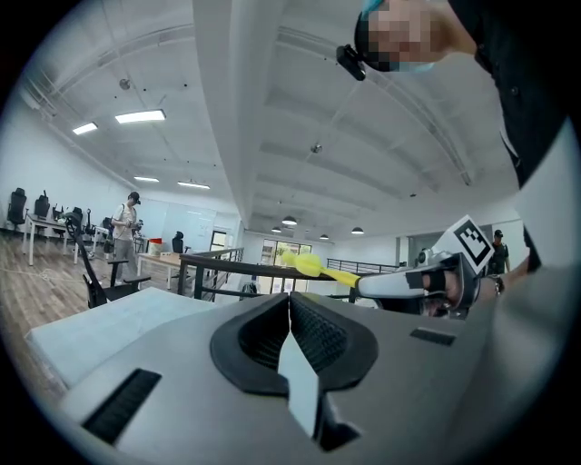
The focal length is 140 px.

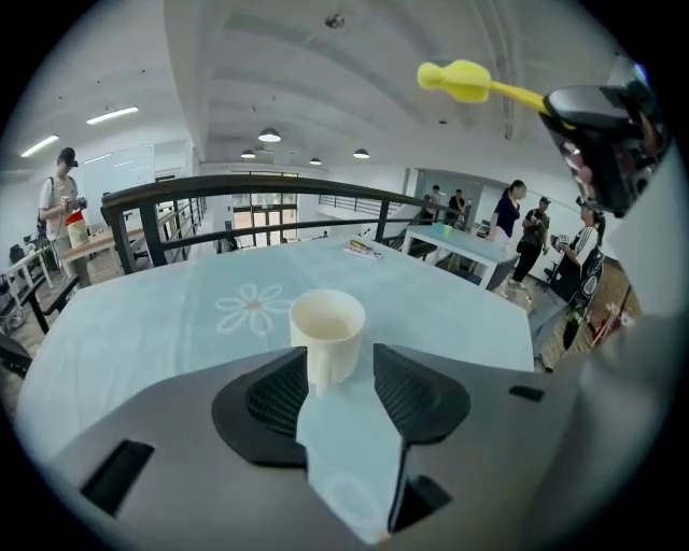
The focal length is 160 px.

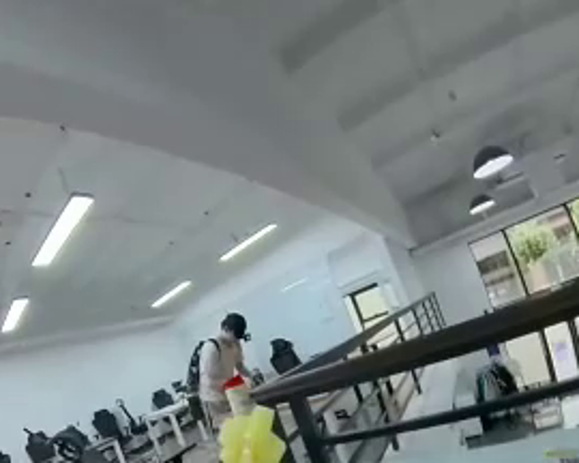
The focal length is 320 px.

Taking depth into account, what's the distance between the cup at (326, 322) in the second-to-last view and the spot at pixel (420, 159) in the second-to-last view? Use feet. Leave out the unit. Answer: 20.7
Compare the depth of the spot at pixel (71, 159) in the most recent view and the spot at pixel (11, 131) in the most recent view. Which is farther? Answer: spot at pixel (71, 159) in the most recent view
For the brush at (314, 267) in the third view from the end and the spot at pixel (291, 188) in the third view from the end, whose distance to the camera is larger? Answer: spot at pixel (291, 188) in the third view from the end
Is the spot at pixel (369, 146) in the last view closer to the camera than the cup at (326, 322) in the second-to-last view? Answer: no
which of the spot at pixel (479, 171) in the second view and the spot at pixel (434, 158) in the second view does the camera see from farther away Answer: spot at pixel (434, 158) in the second view
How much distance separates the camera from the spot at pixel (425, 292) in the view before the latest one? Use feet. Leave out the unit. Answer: 1.3
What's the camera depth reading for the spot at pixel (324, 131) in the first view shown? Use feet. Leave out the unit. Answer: 7.9
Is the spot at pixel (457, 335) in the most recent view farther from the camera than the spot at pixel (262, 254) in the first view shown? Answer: no
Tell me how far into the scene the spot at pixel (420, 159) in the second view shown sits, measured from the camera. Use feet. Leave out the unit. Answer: 14.7
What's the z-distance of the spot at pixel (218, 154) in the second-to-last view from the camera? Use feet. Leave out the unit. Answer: 12.3
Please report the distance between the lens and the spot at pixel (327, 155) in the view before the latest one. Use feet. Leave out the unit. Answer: 18.0
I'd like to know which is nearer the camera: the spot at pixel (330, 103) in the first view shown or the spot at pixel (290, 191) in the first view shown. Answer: spot at pixel (330, 103) in the first view shown
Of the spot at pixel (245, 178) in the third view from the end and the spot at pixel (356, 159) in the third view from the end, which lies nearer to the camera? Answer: spot at pixel (245, 178) in the third view from the end
